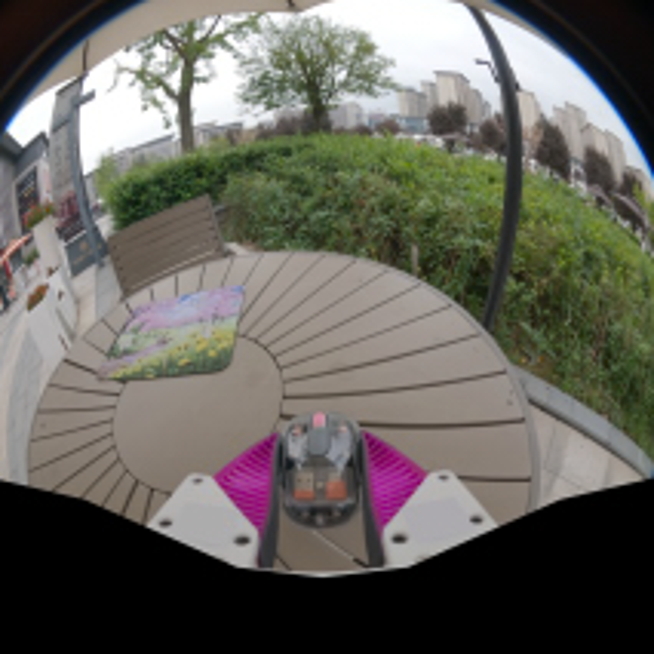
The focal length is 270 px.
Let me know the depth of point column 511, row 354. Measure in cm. 127.6 cm.
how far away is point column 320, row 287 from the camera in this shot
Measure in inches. The depth is 18.7 in.
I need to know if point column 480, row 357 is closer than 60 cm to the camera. Yes.
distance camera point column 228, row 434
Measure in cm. It's about 26.1 cm away.
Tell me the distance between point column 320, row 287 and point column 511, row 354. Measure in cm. Somewhere around 135.8 cm.
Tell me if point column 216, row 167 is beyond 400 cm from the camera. No.
